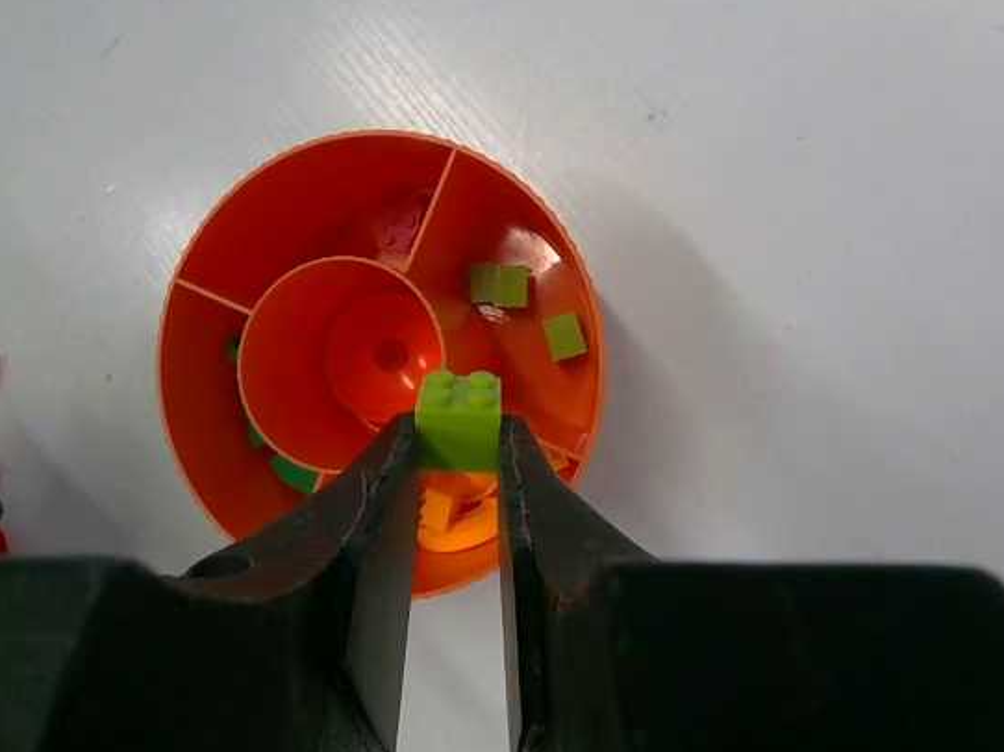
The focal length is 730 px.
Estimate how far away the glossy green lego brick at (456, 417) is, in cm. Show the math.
Real size ≈ 2.0 cm
Edges: (453, 472), (460, 376)
Size in pixels = sqrt((460 - 453)^2 + (472 - 376)^2) = 96 px
Depth = focal length * real size / size in pixels = 730 * 2.0 / 96 = 15.2 cm
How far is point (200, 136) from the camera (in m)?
0.34
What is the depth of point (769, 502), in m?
0.30
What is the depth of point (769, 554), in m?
0.30
